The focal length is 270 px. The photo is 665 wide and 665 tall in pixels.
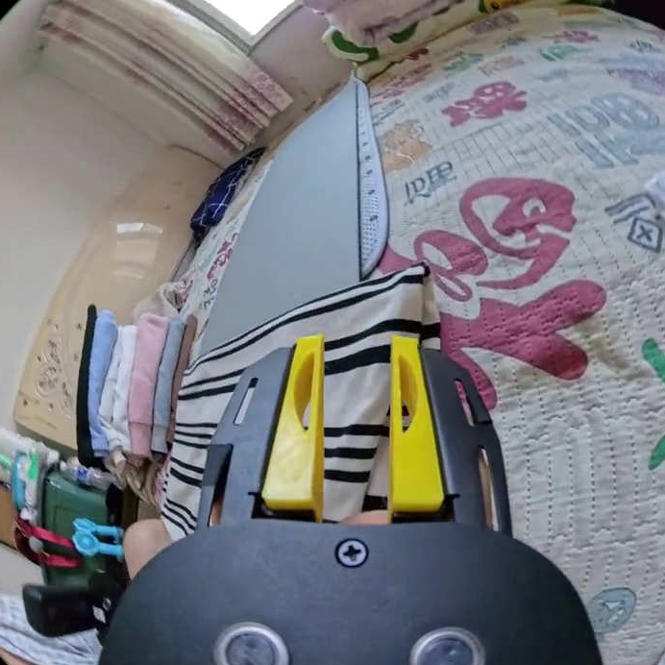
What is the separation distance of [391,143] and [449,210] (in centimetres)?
40.9

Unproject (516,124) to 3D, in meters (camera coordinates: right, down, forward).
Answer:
(0.365, -0.440, 0.382)

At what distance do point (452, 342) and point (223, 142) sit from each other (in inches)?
126.89

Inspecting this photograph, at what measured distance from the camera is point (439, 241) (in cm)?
41.9

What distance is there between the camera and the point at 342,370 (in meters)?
0.390

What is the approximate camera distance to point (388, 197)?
0.562 meters

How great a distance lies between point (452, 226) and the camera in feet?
1.348

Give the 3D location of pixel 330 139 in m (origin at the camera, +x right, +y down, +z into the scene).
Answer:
(-0.026, -0.820, 0.999)

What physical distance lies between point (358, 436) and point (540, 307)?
275 mm

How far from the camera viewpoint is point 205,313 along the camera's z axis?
4.068 ft

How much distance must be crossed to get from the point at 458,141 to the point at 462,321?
0.450 metres

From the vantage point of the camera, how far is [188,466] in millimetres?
665

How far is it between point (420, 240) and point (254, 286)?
0.541 meters

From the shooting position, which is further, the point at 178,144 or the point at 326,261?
the point at 178,144

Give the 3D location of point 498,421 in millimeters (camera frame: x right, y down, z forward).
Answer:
(189, 101, 263)

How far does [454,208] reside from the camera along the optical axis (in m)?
0.420

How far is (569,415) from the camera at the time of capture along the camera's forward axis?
209 millimetres

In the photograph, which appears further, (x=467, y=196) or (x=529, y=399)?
(x=467, y=196)

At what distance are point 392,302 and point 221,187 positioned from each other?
8.483 ft

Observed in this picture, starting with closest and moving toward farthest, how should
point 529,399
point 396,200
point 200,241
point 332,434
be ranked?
point 529,399 < point 332,434 < point 396,200 < point 200,241

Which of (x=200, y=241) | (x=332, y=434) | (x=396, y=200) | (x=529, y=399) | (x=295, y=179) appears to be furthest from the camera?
(x=200, y=241)

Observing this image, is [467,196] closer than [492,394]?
No

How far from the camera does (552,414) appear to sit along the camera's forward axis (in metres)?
0.224
